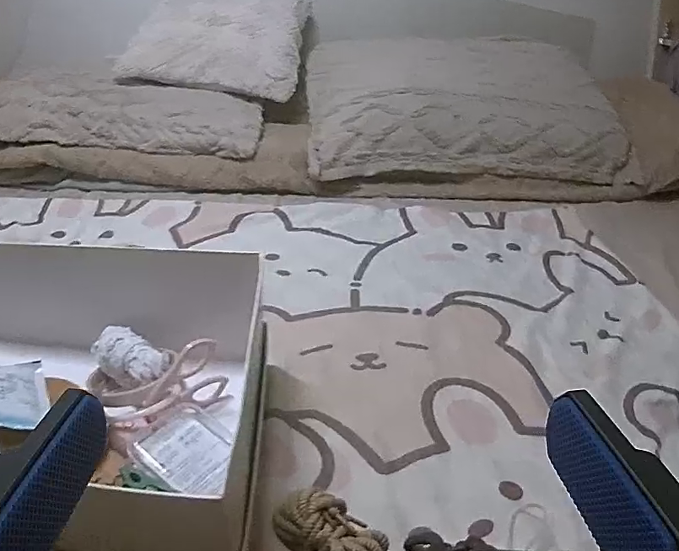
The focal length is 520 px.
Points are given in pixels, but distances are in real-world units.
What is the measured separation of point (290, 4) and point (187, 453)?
3.432 feet

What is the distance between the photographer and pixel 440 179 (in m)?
0.945

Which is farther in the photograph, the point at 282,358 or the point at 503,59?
the point at 503,59

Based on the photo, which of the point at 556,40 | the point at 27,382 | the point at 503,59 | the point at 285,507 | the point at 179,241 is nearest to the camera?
the point at 285,507

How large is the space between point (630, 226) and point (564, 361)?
0.464 m

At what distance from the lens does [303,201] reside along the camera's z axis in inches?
34.31

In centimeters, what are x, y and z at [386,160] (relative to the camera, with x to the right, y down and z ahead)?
(8.7, -20.9, 93.0)

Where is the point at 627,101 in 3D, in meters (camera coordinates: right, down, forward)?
(0.736, -0.430, 1.121)

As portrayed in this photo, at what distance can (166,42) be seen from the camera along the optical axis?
0.976 meters

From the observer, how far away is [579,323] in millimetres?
575

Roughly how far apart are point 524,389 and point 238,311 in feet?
0.920

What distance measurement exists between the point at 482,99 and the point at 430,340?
62.7 centimetres

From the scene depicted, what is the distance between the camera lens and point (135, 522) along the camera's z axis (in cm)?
22.3

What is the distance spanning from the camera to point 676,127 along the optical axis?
3.269 ft

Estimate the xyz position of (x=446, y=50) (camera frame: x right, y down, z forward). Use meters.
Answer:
(0.246, -0.509, 1.085)

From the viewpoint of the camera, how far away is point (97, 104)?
910 mm

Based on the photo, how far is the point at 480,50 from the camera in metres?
1.092

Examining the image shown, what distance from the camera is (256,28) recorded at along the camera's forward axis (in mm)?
1018

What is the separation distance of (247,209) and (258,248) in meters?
0.122

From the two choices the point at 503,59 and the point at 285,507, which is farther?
the point at 503,59

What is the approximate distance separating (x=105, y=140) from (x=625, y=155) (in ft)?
3.444

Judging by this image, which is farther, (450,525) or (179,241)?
(179,241)

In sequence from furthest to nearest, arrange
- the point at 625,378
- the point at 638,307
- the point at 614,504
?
the point at 638,307 → the point at 625,378 → the point at 614,504
